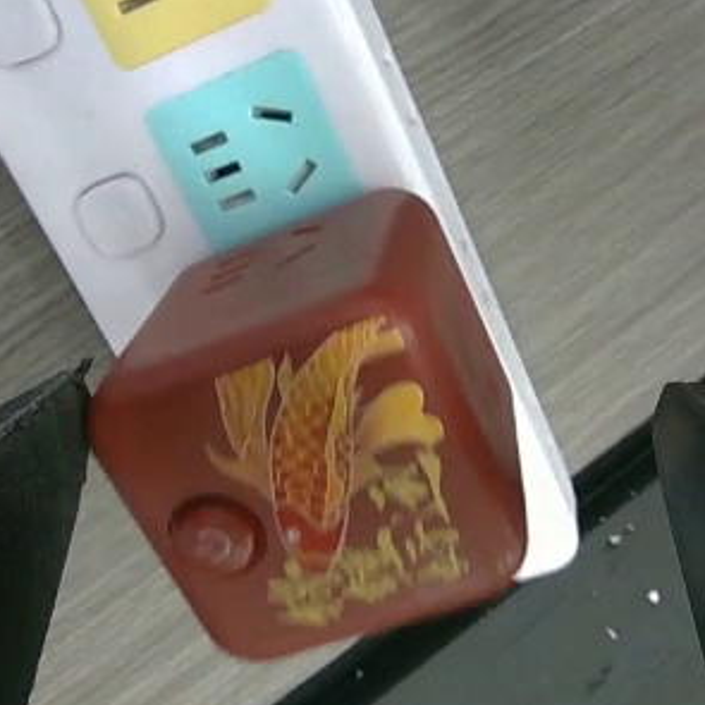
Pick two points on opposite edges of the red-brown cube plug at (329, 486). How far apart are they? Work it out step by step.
True size ≈ 7.1 cm
Edge pixels: (234, 251), (387, 628)
Size in the image = √((387 − 234)² + (628 − 251)²) = 407 px
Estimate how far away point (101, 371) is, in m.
0.226
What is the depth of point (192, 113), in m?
0.179
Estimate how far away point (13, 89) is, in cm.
18.0
